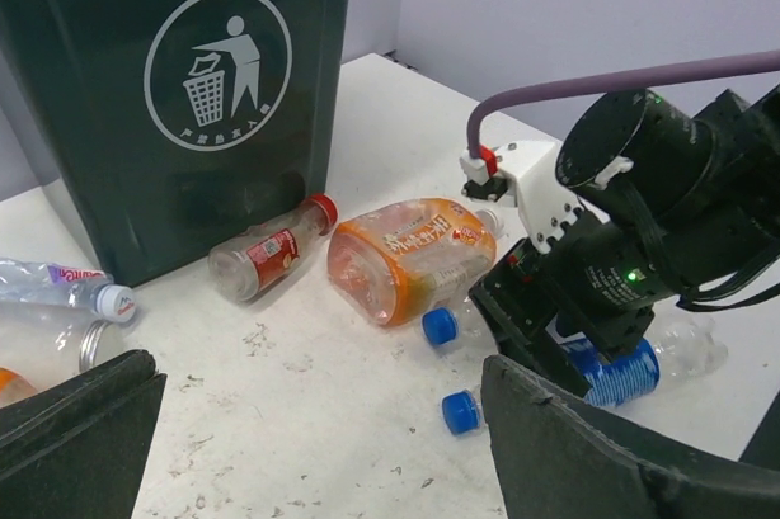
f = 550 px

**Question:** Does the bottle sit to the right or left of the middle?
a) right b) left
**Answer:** b

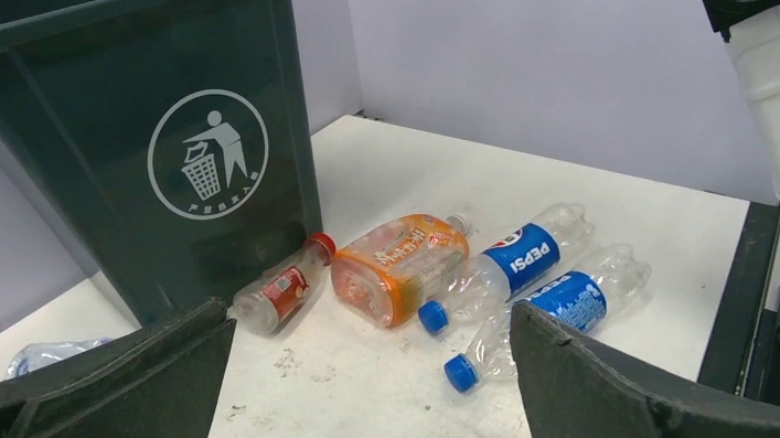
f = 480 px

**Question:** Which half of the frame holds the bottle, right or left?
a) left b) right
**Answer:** b

